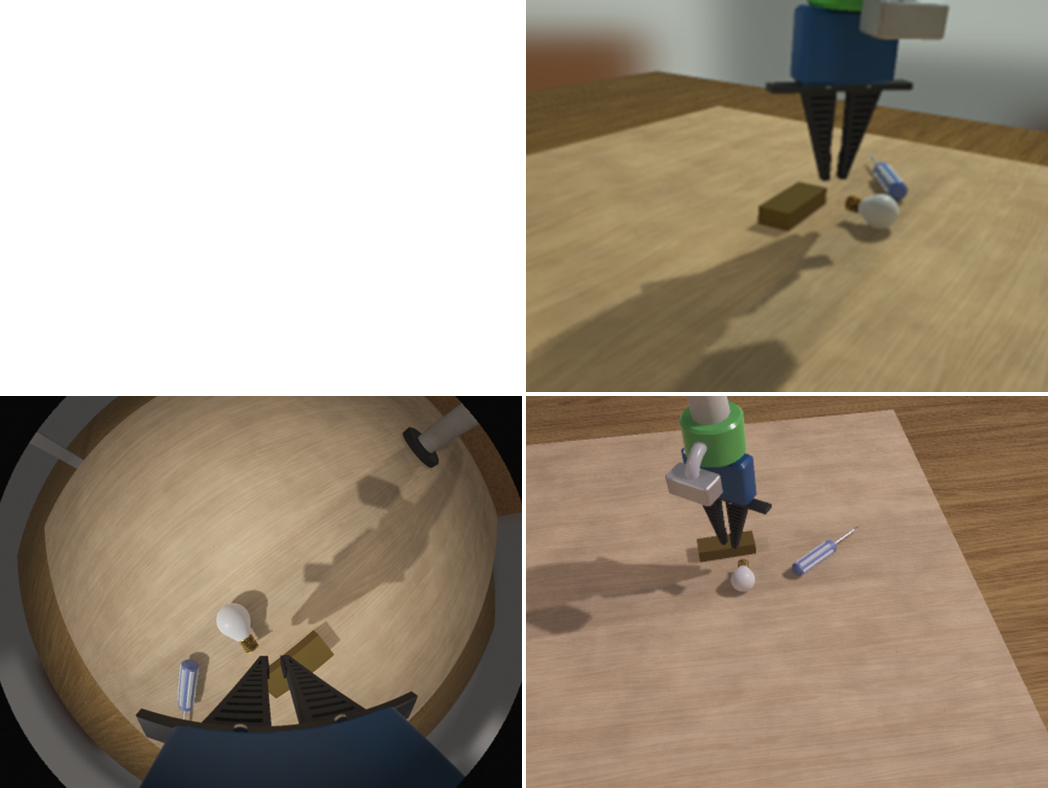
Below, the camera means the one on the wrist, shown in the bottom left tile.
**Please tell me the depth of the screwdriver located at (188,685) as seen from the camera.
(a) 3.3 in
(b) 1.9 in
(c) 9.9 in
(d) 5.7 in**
d

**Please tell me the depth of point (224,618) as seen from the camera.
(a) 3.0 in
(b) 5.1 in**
b

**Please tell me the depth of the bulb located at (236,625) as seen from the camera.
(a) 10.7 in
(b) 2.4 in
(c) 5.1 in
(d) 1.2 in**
c

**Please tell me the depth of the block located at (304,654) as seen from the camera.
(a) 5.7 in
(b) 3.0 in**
a

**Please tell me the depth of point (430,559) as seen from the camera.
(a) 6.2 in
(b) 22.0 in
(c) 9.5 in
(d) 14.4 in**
a

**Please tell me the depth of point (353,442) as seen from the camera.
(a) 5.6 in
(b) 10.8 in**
a

